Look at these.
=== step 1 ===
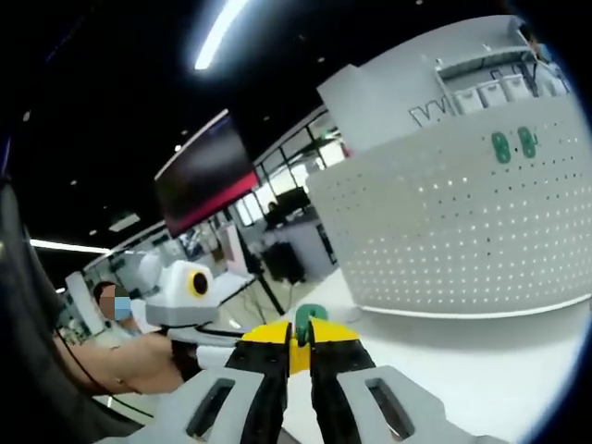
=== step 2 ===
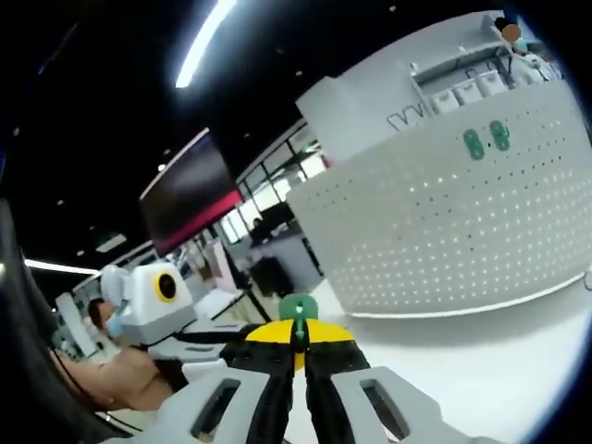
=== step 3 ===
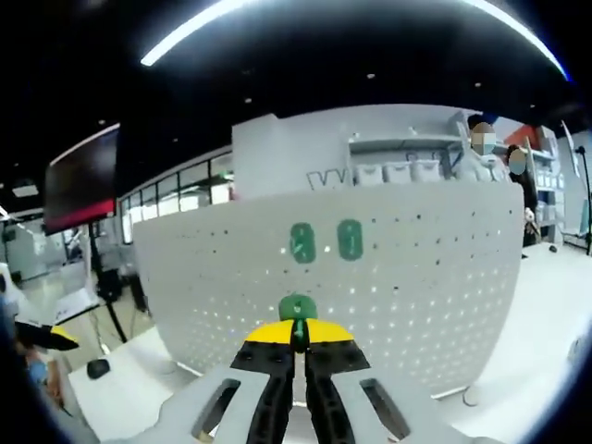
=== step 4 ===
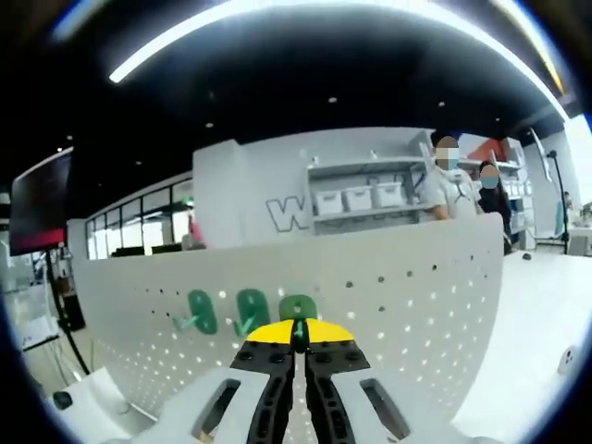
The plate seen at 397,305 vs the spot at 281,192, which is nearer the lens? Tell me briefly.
The plate seen at 397,305, by the look of it.
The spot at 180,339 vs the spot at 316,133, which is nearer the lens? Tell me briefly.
The spot at 180,339.
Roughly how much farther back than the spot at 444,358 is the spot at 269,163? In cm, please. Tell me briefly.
Around 256.8 cm, I think.
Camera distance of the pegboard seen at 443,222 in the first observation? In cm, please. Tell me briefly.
Depth: 25.4 cm.
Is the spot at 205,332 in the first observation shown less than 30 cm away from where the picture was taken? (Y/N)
Y
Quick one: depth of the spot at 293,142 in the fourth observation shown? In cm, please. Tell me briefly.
Close to 267.6 cm.
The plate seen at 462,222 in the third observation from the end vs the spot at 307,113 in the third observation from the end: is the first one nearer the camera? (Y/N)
Y
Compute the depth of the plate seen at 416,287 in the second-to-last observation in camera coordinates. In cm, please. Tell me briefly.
18.9 cm.
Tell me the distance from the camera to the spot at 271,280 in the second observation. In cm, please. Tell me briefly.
Roughly 271.9 cm.
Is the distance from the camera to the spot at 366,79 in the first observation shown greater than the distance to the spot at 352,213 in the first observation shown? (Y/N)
Y
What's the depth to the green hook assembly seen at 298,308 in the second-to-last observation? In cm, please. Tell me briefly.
About 12.0 cm.
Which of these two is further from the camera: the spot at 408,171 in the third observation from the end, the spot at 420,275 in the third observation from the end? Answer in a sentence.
The spot at 420,275 in the third observation from the end lies farther out.
